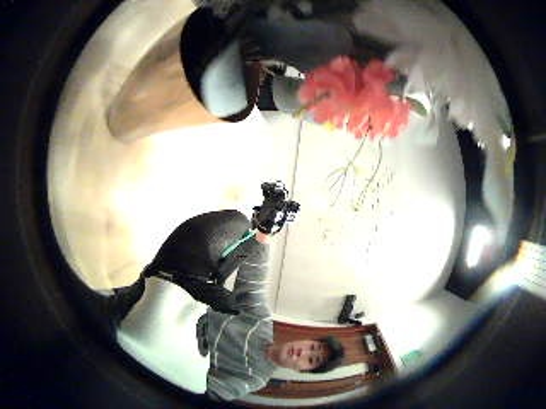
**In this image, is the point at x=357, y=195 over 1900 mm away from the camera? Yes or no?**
No

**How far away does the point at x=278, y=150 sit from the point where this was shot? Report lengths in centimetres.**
About 107.8 cm

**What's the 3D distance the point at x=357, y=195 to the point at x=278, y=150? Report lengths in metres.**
About 0.732 m

